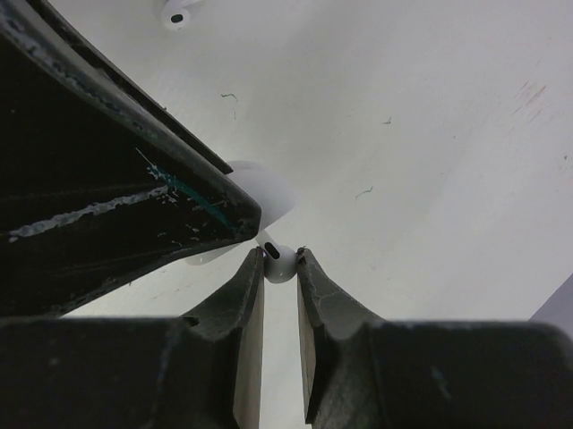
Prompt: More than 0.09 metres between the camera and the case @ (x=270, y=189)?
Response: Yes.

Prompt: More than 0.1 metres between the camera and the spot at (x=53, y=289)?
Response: No.

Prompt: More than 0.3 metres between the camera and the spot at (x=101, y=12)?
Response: No.

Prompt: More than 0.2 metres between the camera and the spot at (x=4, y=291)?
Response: No.

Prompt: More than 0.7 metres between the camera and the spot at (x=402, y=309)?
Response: No.

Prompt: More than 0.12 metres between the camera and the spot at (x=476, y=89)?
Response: Yes.

